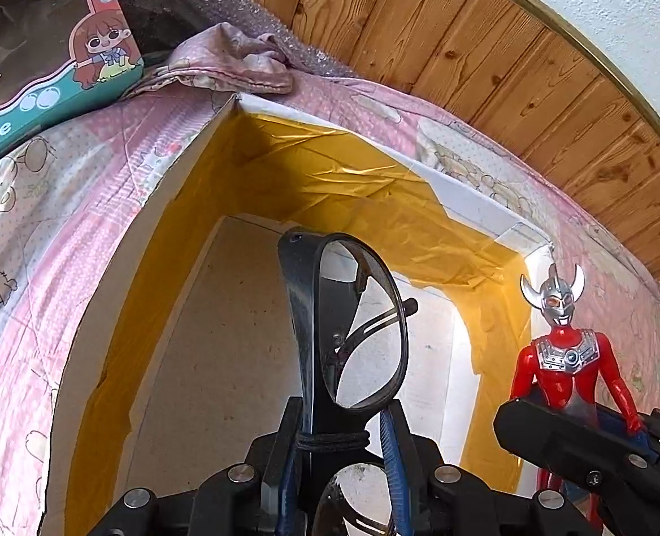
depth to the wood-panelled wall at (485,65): 35.5 cm
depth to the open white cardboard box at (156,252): 16.0 cm
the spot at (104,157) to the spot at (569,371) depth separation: 18.1 cm
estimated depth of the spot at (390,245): 26.4 cm
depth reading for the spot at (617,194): 40.7 cm
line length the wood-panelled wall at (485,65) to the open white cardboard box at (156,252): 42.3 cm
